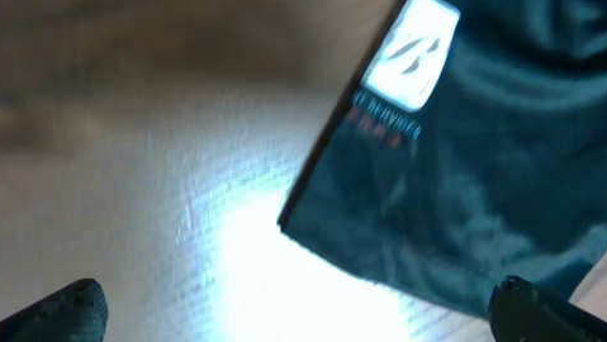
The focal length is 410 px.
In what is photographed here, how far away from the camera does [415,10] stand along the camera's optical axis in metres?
0.15

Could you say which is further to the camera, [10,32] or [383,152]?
[383,152]

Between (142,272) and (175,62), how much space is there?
0.247ft

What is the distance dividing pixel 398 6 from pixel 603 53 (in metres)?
0.10

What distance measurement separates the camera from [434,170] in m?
0.17

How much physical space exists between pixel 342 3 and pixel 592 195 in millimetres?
154

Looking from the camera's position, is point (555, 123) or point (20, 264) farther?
point (555, 123)

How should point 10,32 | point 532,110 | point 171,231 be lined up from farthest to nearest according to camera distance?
point 532,110, point 171,231, point 10,32

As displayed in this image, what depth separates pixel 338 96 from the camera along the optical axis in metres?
0.15

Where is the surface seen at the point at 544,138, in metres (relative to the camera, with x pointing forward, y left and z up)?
(0.181, -0.106, 0.014)

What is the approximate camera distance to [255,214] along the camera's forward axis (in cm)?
15.4

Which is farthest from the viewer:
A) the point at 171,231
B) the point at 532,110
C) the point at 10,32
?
the point at 532,110

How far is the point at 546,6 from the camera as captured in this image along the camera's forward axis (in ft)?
0.54

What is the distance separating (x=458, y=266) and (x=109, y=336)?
14.5 centimetres

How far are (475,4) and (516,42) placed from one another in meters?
0.03

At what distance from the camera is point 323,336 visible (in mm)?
177

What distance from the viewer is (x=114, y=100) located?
0.13m

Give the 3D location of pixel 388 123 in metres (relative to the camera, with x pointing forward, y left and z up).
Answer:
(0.158, -0.033, 0.018)

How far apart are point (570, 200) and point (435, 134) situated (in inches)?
3.32

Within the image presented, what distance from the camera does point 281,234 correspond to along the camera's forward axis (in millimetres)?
159

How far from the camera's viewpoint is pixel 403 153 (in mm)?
163

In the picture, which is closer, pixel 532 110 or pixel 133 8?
pixel 133 8

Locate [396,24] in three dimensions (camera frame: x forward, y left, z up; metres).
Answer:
(0.149, -0.034, 0.054)
